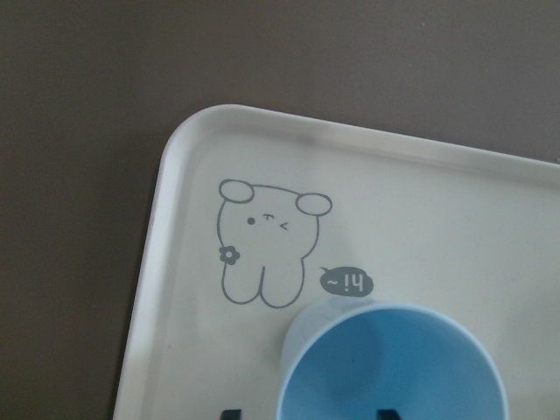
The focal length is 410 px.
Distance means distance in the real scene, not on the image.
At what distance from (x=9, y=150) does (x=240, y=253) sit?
0.128 meters

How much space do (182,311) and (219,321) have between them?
19 millimetres

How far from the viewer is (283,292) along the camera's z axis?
21.2 centimetres

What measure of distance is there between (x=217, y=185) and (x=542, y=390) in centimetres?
20.9

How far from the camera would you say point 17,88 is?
8.17 inches

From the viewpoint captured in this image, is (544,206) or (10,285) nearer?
(10,285)

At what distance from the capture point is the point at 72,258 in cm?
20.5

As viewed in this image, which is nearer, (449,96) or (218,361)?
(218,361)

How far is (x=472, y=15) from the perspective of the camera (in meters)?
0.231

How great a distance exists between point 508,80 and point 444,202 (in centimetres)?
8.1

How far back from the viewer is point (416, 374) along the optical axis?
0.703ft

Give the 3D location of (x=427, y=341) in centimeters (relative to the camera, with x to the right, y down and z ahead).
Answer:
(7.8, 6.9, 21.7)

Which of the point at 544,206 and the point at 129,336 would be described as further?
the point at 544,206

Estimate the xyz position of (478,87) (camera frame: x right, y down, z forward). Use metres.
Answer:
(0.111, -0.070, 0.229)

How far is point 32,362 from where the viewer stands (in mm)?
200

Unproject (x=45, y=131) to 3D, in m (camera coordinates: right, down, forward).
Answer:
(-0.120, -0.041, 0.207)

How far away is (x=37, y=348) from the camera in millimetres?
201

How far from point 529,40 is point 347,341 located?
200 mm

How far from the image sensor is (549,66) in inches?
9.20

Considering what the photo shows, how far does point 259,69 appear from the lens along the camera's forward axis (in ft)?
0.720

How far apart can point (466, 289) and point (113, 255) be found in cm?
18.7
